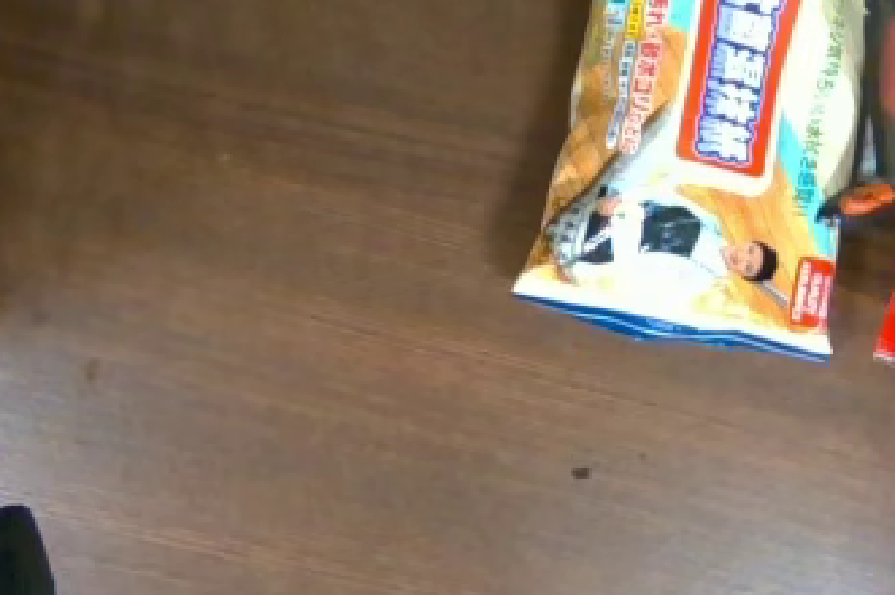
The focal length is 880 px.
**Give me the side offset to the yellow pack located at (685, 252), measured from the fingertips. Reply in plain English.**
Lining my fingers up with the yellow pack takes a sideways move of 79 mm right.

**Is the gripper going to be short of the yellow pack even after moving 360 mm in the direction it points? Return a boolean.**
False

